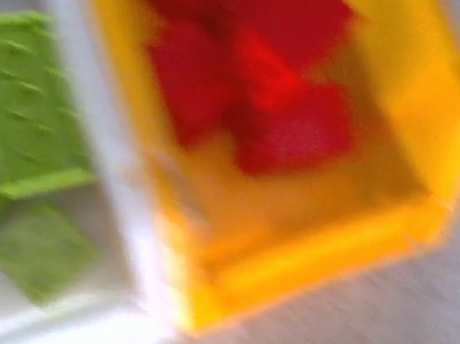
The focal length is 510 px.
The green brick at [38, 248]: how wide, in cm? around 3.4 cm
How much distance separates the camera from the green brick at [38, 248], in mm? around 195 mm
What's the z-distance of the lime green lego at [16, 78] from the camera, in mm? around 177 mm
